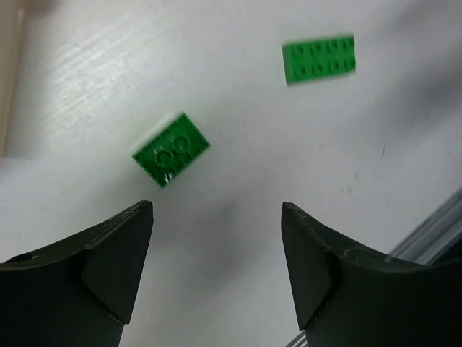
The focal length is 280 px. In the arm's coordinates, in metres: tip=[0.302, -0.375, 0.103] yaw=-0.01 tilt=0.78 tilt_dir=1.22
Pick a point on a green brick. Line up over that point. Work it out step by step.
Green brick: pixel (174, 148)
Spot straight below the gripper: (186, 181)
Gap right in the picture ≈ -0.012 m
Gap up in the picture ≈ 0.028 m
Picture right, in the arm's axes = (cos(yaw), sin(yaw)) = (cos(-0.01), sin(-0.01)) = (1.000, -0.010)
Picture up, in the arm's axes = (-sin(yaw), cos(yaw)) = (0.010, 1.000)
Move = gap right × picture right + gap up × picture up = -0.012 × (1.000, -0.010) + 0.028 × (0.010, 1.000) = (-0.012, 0.028) m
New position = tip + move = (0.302, -0.375) + (-0.012, 0.028) = (0.290, -0.347) m
Length of the move = √((-0.012)² + 0.028²) = 0.030 m
Lined up before the move (within 0.02 m)? 0.030 ≥ 0.02, so no
